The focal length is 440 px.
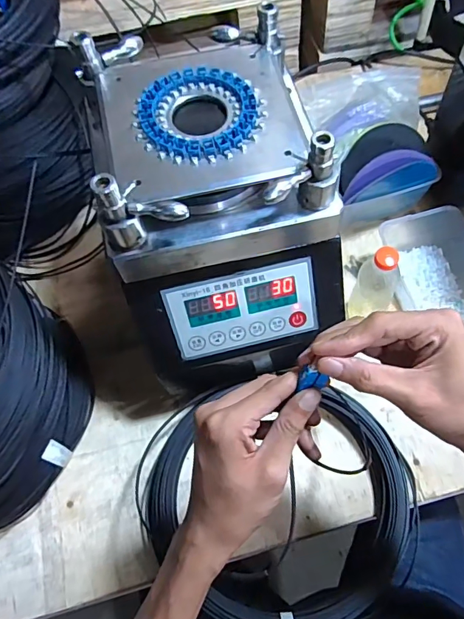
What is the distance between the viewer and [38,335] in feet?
1.550

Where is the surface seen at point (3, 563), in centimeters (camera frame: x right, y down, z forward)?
(-25.7, 29.3, 50.9)

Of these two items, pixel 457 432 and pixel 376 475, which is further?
pixel 376 475

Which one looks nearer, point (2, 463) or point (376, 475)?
point (2, 463)

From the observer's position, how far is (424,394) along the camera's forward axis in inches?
10.65

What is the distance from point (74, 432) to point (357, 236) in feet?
1.600

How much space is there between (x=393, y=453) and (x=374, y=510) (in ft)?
0.239

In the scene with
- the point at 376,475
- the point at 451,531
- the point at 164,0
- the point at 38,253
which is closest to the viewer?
the point at 376,475

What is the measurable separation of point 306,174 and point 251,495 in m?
0.258

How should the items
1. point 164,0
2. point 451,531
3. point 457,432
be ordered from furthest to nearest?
point 164,0, point 451,531, point 457,432

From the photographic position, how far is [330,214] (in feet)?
1.354

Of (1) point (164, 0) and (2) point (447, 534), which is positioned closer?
(2) point (447, 534)

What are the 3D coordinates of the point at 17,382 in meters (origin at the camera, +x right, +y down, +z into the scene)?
(-0.195, 0.071, 0.429)

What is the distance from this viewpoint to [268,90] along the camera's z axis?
1.425 feet

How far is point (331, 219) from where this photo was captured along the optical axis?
42.1 cm

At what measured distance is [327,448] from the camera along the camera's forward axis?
0.534 meters

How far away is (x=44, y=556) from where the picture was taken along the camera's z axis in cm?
50.7

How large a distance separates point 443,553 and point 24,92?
786 millimetres

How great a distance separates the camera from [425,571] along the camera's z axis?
1.628 ft

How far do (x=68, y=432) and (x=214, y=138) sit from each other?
365mm

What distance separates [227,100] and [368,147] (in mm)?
274

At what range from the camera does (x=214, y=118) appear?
429 mm

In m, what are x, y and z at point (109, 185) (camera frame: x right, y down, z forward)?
(-0.089, -0.091, 0.358)
